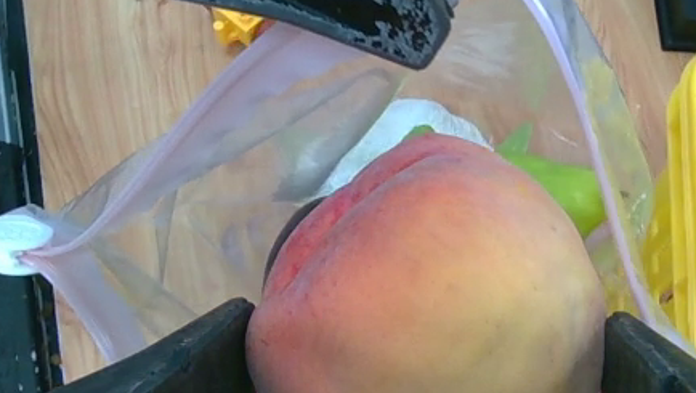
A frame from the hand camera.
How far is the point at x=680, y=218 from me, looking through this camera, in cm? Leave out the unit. 20.0
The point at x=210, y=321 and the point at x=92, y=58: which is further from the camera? point at x=92, y=58
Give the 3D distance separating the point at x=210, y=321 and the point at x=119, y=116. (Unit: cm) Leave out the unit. 36.1
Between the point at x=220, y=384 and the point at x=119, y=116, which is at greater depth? point at x=119, y=116
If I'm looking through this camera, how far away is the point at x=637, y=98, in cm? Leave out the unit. 47.4
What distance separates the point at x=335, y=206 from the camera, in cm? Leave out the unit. 13.5
